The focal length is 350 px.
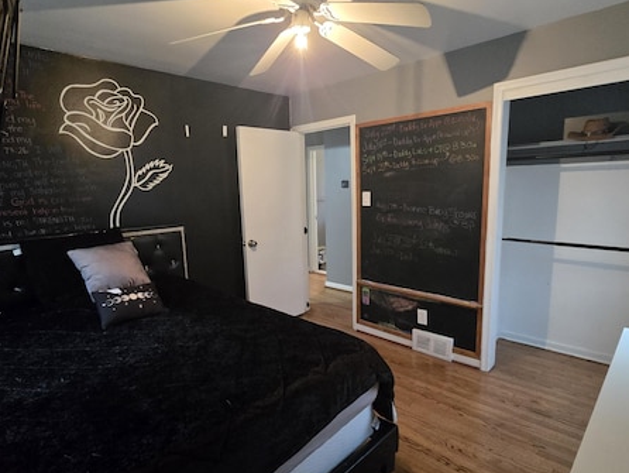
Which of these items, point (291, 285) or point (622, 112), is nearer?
point (622, 112)

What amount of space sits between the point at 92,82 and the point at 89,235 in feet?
3.76

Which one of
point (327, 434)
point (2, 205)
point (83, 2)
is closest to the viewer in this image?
point (327, 434)

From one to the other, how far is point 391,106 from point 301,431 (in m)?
2.67

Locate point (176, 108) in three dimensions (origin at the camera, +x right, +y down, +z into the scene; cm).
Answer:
(-120, -111, 308)

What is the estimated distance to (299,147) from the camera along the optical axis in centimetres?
383

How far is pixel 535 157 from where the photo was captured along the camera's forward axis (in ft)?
9.76

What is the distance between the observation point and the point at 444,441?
81.1 inches

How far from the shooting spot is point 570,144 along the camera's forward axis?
9.06ft

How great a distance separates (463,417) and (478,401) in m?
0.23

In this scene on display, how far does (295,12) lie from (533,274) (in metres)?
2.88

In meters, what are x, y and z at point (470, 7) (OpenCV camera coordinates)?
(0.88, -1.30, 2.04)

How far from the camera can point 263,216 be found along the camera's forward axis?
357 centimetres

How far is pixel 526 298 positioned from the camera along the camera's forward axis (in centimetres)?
323

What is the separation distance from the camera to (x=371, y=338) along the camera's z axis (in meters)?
3.47

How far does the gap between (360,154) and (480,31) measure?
1.32 meters

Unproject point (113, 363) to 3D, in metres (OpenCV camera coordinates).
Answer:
(-0.87, 0.55, 1.52)

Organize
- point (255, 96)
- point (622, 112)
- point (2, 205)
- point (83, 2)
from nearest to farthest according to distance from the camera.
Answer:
point (83, 2), point (2, 205), point (622, 112), point (255, 96)

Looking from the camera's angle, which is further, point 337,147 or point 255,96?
point 337,147

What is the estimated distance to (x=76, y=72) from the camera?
255 cm

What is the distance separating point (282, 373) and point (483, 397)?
1736 millimetres

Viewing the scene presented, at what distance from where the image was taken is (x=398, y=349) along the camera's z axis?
3202 millimetres
